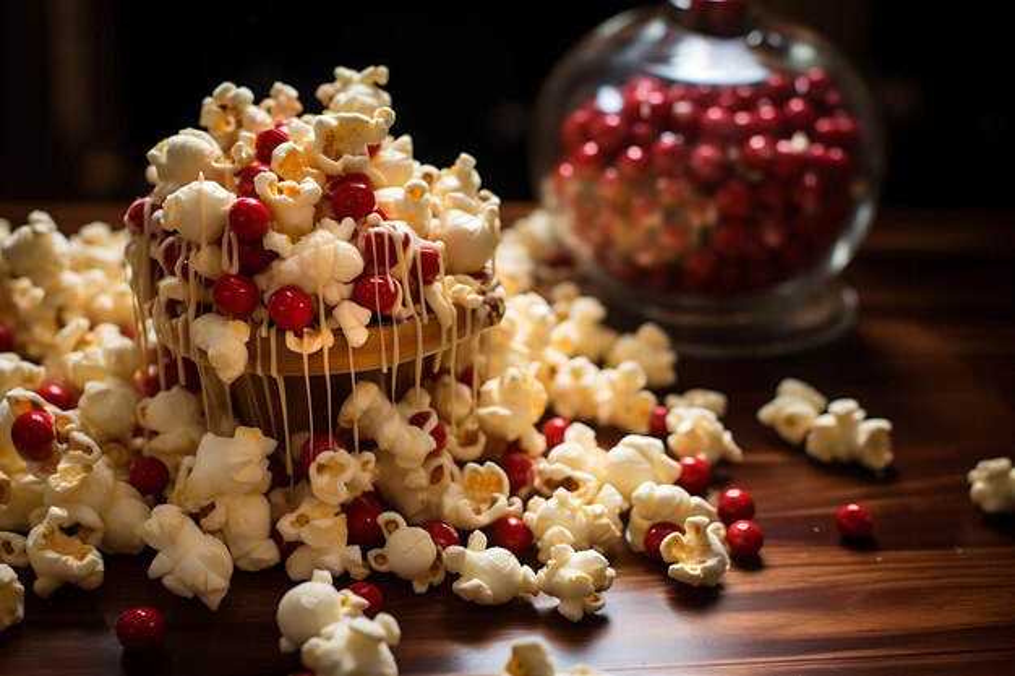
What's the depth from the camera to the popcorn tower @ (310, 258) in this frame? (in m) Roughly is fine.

0.58 metres

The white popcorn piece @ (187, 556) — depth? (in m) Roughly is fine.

0.58 metres

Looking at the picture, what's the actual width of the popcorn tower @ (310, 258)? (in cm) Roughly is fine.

11 centimetres

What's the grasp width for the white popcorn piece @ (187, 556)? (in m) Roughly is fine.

0.02 metres

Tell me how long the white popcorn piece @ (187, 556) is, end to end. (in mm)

32 millimetres

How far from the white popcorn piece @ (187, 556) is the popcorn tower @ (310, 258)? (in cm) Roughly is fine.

9 centimetres

